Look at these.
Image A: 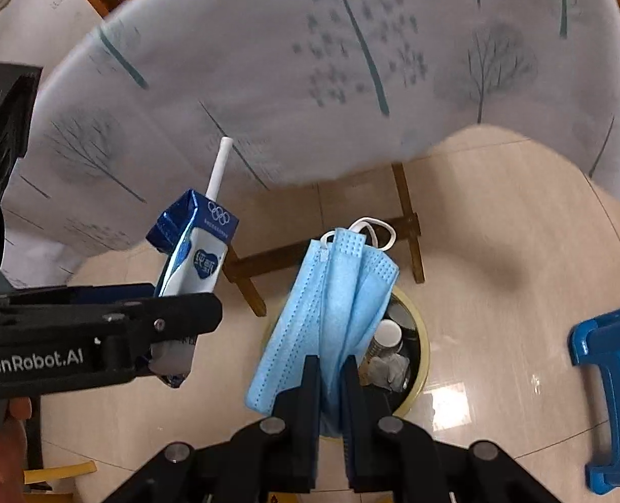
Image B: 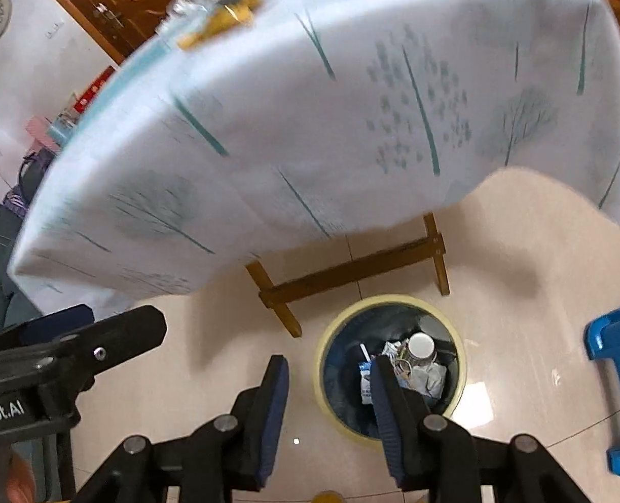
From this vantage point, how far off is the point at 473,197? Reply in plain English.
The estimated depth of the point at 473,197 from the camera is 752 millimetres.
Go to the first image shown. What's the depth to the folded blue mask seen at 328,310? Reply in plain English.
Relative to the camera, the folded blue mask seen at 328,310 sits at a depth of 113 millimetres.
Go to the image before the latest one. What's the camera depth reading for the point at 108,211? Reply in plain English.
The point at 108,211 lies at roughly 259 millimetres from the camera.
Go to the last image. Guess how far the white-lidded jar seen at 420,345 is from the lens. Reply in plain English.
The camera sees the white-lidded jar seen at 420,345 at a depth of 551 millimetres.
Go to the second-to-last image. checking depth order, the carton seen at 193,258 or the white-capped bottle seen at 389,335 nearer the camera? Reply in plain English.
Checking the carton seen at 193,258 against the white-capped bottle seen at 389,335, the one with less depth is the carton.
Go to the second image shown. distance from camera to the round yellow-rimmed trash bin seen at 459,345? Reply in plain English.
The depth of the round yellow-rimmed trash bin seen at 459,345 is 396 millimetres.
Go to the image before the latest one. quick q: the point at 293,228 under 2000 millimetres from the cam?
Yes
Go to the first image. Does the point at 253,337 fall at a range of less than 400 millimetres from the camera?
No
